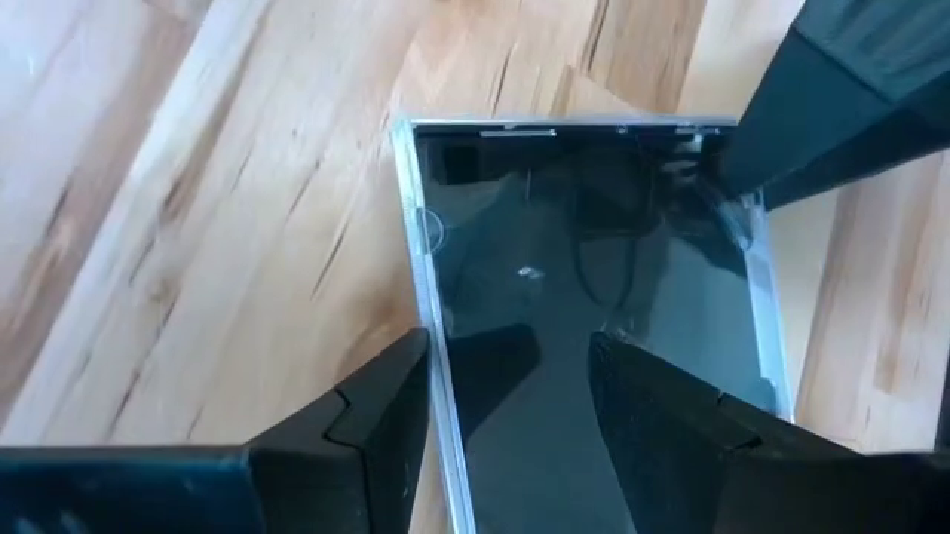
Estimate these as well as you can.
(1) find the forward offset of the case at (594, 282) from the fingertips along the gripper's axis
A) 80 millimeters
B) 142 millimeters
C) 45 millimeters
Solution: C) 45 millimeters
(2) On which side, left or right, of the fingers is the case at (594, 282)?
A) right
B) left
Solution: A) right
